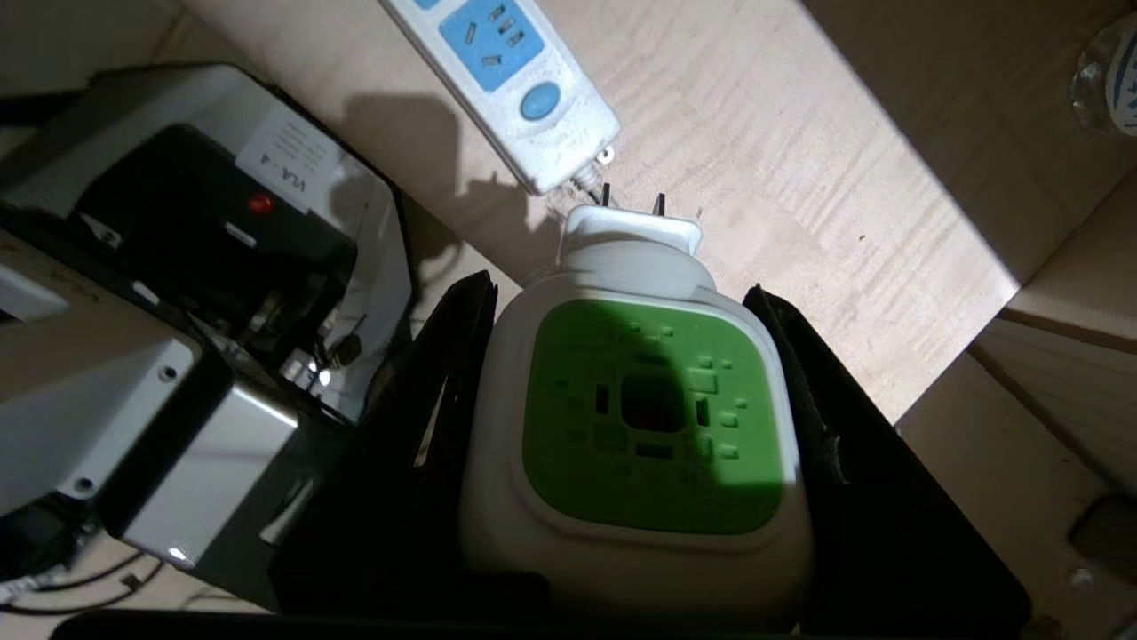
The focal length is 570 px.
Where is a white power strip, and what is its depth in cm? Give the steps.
Pixel: (495, 52)
Opposite edges: (469, 113), (562, 41)
Size in the image = sqrt((562 - 469)**2 + (113 - 41)**2) = 118 px
Actual size ~ 5.1 cm
Distance = focal length * actual size / size in the image = 570 * 5.1 / 118 = 24.6 cm
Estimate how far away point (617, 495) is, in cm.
7.6
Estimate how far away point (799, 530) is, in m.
0.079
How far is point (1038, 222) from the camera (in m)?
0.338
